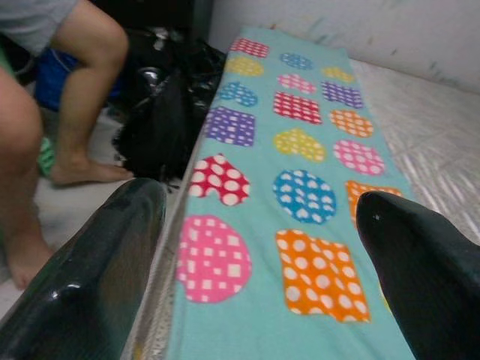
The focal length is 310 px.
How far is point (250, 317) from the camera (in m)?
0.386
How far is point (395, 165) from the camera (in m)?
0.741
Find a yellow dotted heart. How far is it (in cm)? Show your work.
Location: (294, 142)
Edge pixels: (275, 137), (324, 149)
Apparent size = √((324 − 275)² + (149 − 137)²) = 50 px
Real size ≈ 11.9 cm
Distance from the camera = focal length × real size ÷ apparent size = 310 × 11.9 ÷ 50 = 73.8 cm
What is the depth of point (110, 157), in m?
1.113
